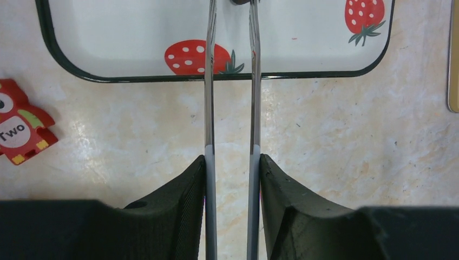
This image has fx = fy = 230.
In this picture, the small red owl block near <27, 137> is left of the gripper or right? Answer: left
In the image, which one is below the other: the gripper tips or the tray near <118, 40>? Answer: the gripper tips
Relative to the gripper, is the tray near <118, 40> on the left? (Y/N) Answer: Y
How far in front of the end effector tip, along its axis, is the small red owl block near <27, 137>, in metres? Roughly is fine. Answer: 0.05 m
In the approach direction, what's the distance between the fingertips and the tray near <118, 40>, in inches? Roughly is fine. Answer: 5 in
